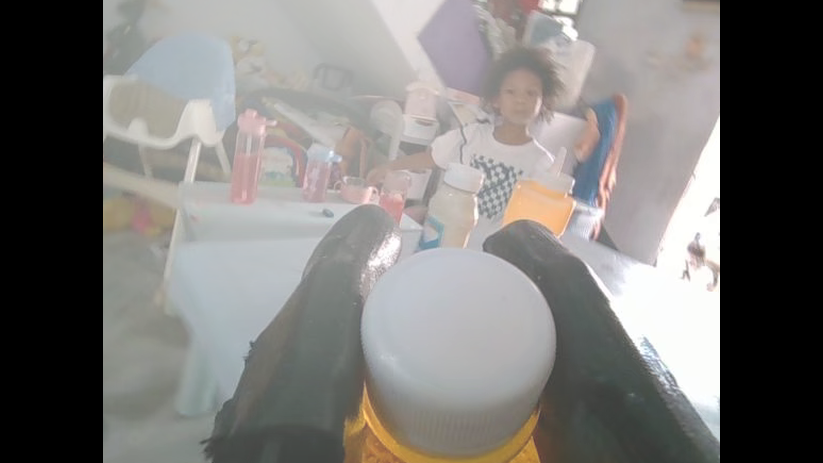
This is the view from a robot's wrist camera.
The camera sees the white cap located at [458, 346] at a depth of 2.4 inches.
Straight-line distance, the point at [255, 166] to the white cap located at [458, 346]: 48.6 inches.
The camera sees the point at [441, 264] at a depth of 2.8 inches.
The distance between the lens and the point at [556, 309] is 2.7 inches.
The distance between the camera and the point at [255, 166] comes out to 47.1 inches.
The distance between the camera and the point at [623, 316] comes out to 2.5 inches.
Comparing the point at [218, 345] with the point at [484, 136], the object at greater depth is the point at [484, 136].
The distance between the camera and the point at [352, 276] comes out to 2.7 inches.
